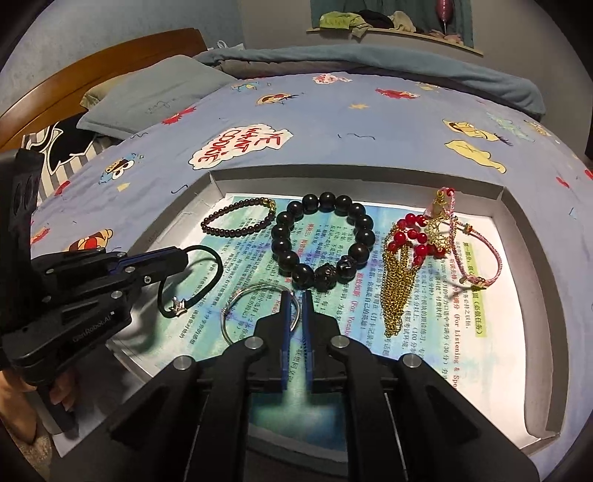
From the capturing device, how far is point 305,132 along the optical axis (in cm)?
32.0

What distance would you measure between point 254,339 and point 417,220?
0.141 meters

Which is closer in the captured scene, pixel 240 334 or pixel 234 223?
pixel 240 334

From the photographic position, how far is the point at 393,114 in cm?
35.1

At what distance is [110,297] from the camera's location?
8.5 cm

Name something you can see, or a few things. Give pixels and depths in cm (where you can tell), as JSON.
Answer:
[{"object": "small dark bead bracelet", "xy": [237, 219]}, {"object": "large black bead bracelet", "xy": [322, 241]}, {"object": "black cord bracelet", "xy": [208, 281]}, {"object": "blue cartoon-print quilt", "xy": [370, 122], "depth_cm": 32.5}, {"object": "pink cord bracelet", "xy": [478, 255]}, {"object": "grey shallow box", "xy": [516, 210]}]

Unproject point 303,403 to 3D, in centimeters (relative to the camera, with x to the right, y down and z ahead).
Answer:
(0.5, 7.8, 9.1)

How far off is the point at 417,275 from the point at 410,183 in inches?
3.04

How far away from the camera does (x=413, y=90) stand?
1.728 feet

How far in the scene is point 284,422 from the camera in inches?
3.32

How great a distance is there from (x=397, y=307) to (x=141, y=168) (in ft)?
1.486

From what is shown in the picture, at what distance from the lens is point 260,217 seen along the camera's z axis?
0.200 m

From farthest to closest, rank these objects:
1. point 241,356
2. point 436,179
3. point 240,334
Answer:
point 436,179 → point 240,334 → point 241,356

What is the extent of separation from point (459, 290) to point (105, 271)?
9.45 inches

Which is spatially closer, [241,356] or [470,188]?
[241,356]

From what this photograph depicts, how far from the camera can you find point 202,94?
724mm

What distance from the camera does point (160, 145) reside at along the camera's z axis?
40.3cm

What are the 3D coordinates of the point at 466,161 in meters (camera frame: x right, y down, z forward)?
(0.224, -0.106, 0.220)
